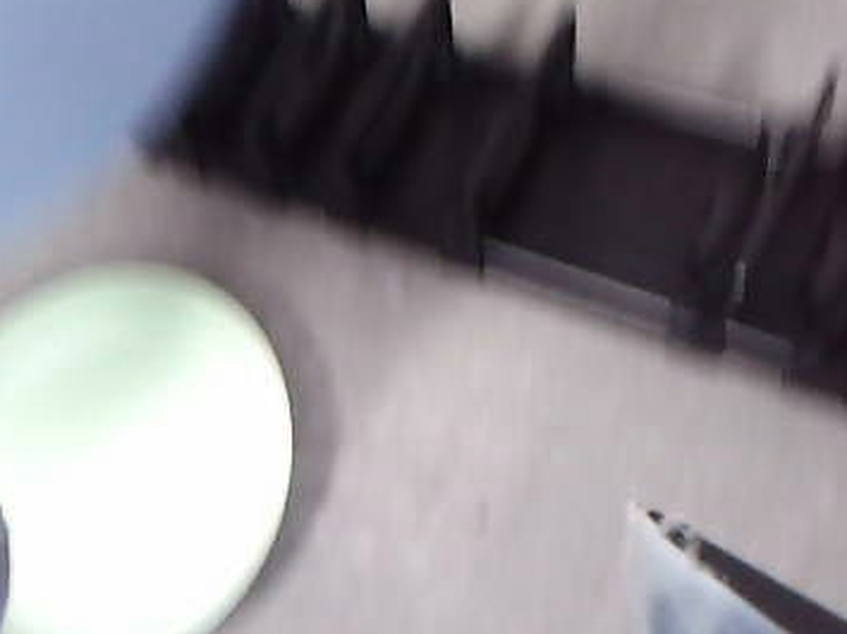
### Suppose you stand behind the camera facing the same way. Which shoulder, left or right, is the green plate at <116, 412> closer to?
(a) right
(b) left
b

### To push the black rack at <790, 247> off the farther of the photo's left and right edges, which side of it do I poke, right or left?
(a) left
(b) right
b

